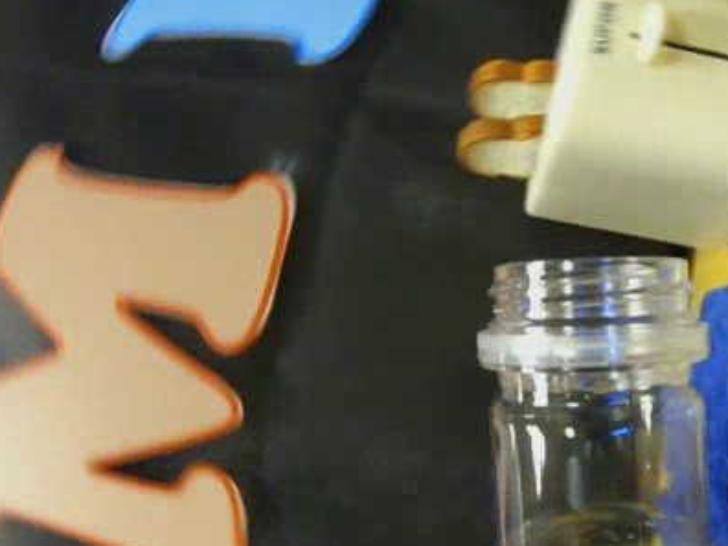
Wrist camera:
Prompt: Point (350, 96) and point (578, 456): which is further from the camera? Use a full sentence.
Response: Of point (350, 96) and point (578, 456), the more distant from the viewpoint is point (350, 96).

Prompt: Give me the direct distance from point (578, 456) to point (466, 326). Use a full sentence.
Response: Point (466, 326) lies at a distance from point (578, 456) of about 34.0 centimetres.

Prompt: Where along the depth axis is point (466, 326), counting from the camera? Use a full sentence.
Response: Along the camera's viewing axis, point (466, 326) is 42.0 centimetres out.

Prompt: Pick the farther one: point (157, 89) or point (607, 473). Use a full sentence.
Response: For point (157, 89) versus point (607, 473), the deeper object is point (157, 89).

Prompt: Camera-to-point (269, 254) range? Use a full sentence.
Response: The range from the camera to point (269, 254) is 44.4 centimetres.

